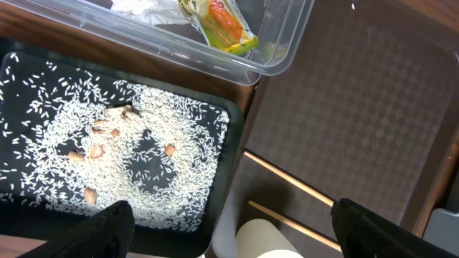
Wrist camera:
Operator: What move in the gripper's own frame would carry the fingertips to the shallow black tray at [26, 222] in inches?
Robot: Left by 8.8 inches / down by 5.2 inches / forward by 4.4 inches
